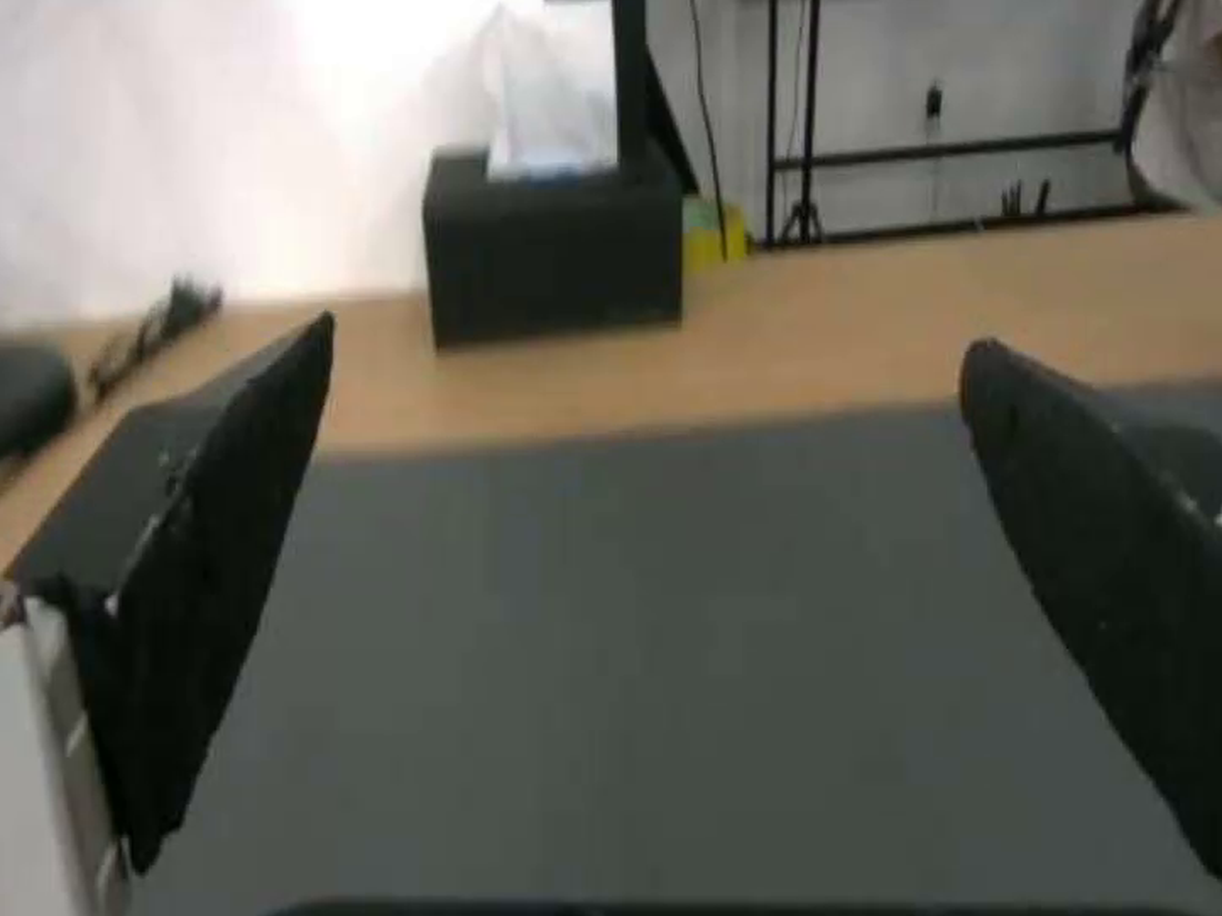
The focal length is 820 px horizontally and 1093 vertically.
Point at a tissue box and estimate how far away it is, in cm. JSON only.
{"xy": [578, 252], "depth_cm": 64.1}
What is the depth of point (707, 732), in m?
0.36
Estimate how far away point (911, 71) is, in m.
2.93
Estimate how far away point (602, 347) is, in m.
0.64
